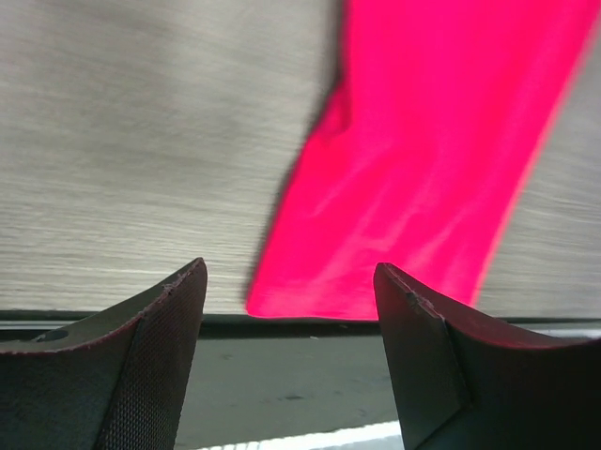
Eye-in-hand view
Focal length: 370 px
The sideways correction needed to align the end effector with the red cloth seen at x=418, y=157 is 8.7 cm right.
The forward distance from the fingertips along the gripper's pointing direction to the red cloth is 12.1 cm.
